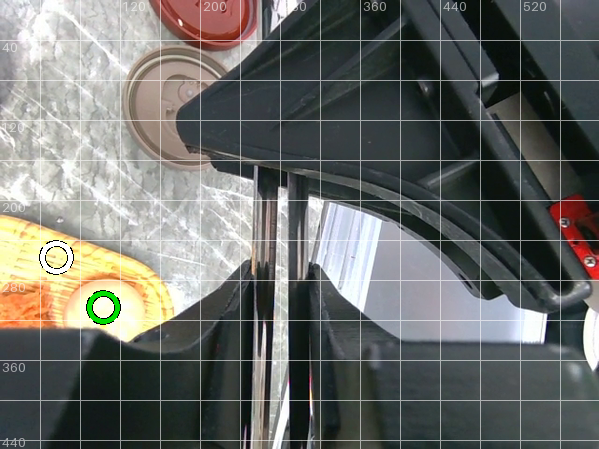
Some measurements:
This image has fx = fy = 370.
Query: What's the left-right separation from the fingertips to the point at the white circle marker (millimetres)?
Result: left by 186 mm
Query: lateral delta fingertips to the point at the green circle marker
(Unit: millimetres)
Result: left by 143 mm
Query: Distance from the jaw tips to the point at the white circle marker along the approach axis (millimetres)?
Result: about 80 mm
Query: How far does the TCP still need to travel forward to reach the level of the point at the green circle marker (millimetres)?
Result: about 46 mm
